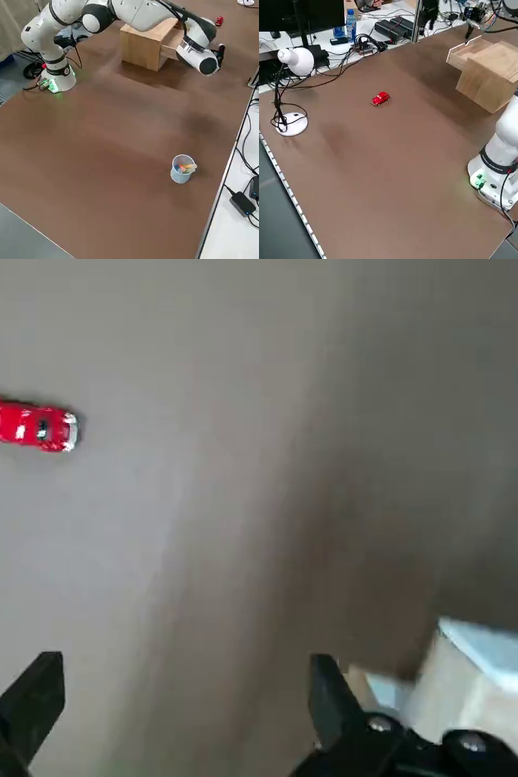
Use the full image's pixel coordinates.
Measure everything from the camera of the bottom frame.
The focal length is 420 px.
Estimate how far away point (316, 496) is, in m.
0.438
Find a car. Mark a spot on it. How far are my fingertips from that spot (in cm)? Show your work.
Where the fingertips would meet: at (189, 659), depth ≈ 15.6 cm
Car: at (23, 423), depth ≈ 40.0 cm
Ahead = object depth − fingertip depth = 40.0 − 15.6 = 24.4 cm
Right of the fingertips ≈ -17.2 cm
Down from the fingertips ≈ -14.7 cm
Total distance = √(ahead² + right² + down²) = √(24.4² + (-17.2)² + (-14.7)²) = 33.3 cm
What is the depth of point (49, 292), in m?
0.405
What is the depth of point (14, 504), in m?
0.462
